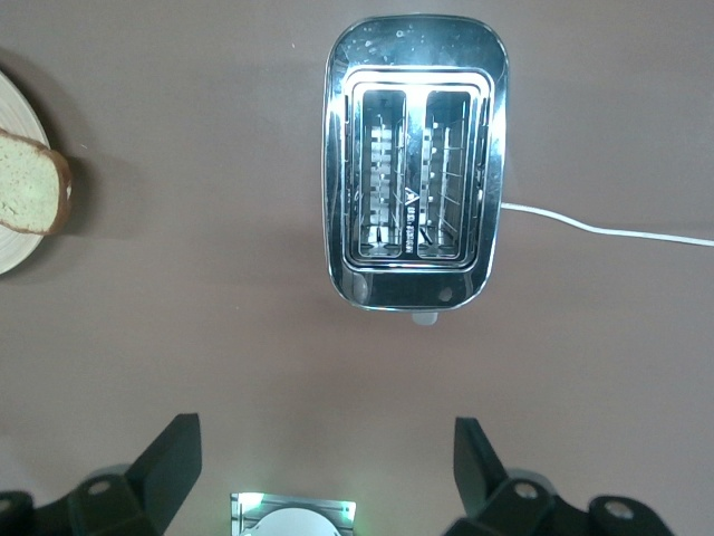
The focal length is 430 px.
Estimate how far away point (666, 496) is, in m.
0.657
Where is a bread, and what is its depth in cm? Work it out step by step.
Location: (36, 178)
Endpoints: (35, 142), (35, 233)
Size in the image = 233 − 142 = 91 px
Real size ≈ 10.7 cm
Distance = focal length × real size / size in the image = 430 × 10.7 / 91 = 50.6 cm
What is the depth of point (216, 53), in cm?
51.1
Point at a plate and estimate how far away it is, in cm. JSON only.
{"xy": [18, 120], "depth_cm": 51.0}
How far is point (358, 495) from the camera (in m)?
0.670
